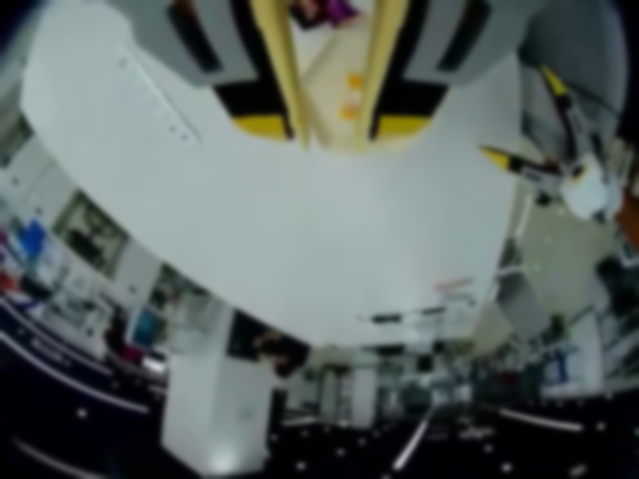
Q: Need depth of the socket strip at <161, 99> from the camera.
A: Roughly 32.0 centimetres from the viewpoint.
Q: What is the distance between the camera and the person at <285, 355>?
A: Roughly 233.0 centimetres.
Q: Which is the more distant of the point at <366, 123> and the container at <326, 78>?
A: The container at <326, 78> is farther.
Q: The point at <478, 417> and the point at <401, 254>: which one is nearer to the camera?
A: The point at <401, 254>.
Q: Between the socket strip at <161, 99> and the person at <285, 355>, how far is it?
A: Straight line: 250.9 centimetres.
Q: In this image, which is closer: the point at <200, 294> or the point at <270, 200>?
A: The point at <270, 200> is the nearer one.
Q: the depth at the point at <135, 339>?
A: I'd estimate 156.0 centimetres.
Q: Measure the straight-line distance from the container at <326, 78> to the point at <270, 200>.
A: About 29.8 centimetres apart.
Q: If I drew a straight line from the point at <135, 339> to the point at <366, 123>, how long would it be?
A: Estimated: 244.1 centimetres.
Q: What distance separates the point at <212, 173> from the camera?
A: It's roughly 46.9 centimetres from the lens.
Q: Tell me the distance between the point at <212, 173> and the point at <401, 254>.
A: The distance is about 52.1 centimetres.
